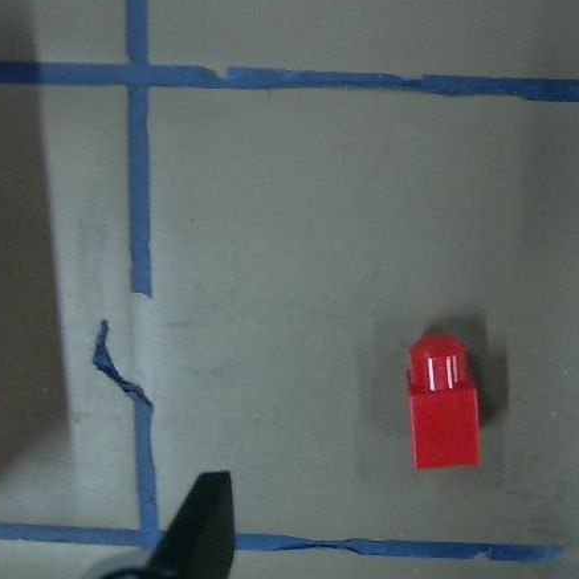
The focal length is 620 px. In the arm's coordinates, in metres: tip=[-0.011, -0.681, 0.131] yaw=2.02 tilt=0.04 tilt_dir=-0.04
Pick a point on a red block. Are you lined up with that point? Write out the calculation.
Red block: at (443, 394)
Spot straight below the gripper: (400, 335)
Offset right in the image ≈ 0.018 m
Offset up in the image ≈ -0.020 m
Image right, in the arm's axes = (cos(yaw), sin(yaw)) = (cos(2.02), sin(2.02)) = (-0.434, 0.901)
Image up, in the arm's axes = (-sin(yaw), cos(yaw)) = (-0.901, -0.434)
Move = offset right × image right + offset up × image up = 0.018 × (-0.434, 0.901) + (-0.020) × (-0.901, -0.434) = (0.010, 0.025) m
Goal = tip + move = (-0.011, -0.681) + (0.010, 0.025) = (-0.001, -0.656) m
Length of the move = √(0.010² + 0.025²) = 0.027 m
Lined up (within 0.02 m)? 0.027 ≥ 0.02, so no
